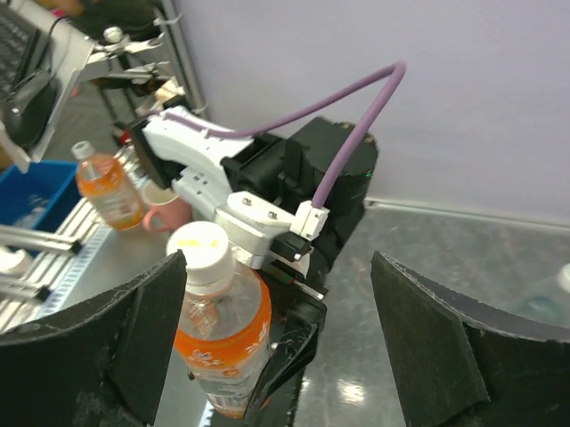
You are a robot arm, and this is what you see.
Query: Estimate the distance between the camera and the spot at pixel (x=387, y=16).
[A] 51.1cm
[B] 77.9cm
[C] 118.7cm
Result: A
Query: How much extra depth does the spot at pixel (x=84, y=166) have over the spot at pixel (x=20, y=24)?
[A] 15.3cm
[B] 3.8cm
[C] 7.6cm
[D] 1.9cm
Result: A
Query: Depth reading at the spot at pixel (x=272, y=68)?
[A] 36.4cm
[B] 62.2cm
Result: B
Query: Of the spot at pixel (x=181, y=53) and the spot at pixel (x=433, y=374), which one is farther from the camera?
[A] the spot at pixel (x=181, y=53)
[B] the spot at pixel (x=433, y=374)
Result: A
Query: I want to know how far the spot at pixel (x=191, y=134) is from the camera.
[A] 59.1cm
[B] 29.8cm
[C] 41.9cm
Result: C
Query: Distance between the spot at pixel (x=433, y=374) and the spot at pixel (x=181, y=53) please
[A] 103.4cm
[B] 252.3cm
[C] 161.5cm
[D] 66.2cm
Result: D
